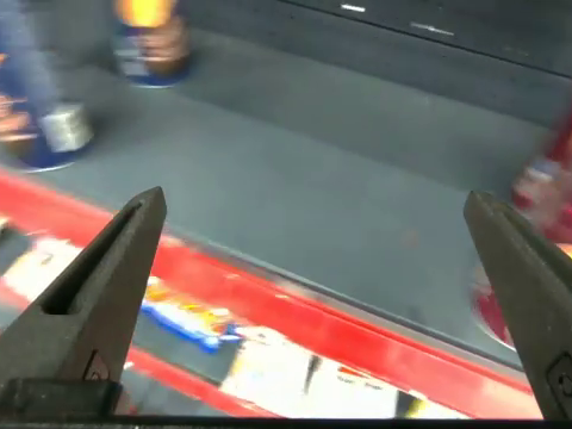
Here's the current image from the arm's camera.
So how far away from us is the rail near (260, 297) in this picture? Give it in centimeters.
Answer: That's 26.4 centimeters.
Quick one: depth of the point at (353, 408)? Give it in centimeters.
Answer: About 58.3 centimeters from the camera.
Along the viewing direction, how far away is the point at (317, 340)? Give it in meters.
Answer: That's 0.263 meters.
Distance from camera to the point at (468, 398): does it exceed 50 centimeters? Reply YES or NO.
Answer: NO
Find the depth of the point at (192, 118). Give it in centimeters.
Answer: That's 37.3 centimeters.
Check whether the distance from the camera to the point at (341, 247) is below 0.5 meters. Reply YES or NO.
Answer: YES
